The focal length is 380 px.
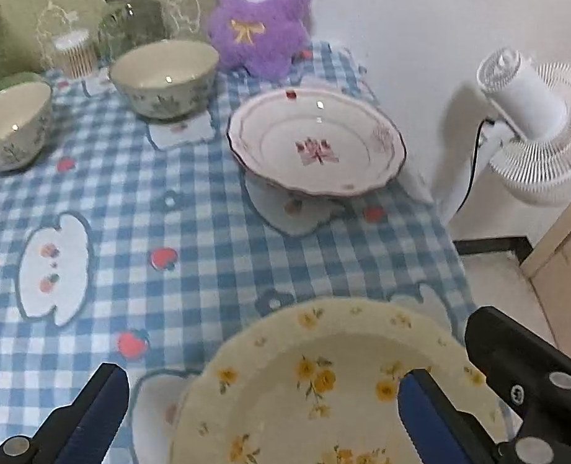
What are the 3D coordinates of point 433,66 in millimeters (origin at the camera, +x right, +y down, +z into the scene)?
(284, -318, 641)

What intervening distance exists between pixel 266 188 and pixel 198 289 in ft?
0.403

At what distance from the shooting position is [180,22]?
1.682ft

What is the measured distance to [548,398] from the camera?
5.4 centimetres

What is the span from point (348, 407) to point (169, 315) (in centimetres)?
14.6

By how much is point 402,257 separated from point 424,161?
1.992 feet

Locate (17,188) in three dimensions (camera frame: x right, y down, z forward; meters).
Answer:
(-0.293, -0.055, 0.344)

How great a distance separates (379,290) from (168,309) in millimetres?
166

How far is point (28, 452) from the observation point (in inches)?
2.35

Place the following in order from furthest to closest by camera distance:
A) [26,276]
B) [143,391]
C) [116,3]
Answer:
[116,3] → [26,276] → [143,391]

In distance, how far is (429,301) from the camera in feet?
0.970

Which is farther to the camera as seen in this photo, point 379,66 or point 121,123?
point 379,66

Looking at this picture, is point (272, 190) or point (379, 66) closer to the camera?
point (272, 190)

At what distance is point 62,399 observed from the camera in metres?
0.220

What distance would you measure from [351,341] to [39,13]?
619 millimetres

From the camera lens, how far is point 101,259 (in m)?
0.297

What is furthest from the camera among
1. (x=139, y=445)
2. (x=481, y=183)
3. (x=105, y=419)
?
(x=481, y=183)

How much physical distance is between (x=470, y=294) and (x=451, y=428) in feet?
0.882

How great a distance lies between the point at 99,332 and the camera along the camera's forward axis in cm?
25.7

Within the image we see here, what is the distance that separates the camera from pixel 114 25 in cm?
40.9

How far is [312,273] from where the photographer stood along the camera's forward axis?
0.998 feet

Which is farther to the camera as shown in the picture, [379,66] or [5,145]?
[379,66]

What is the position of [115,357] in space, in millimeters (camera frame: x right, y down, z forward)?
(-123, 90, 246)
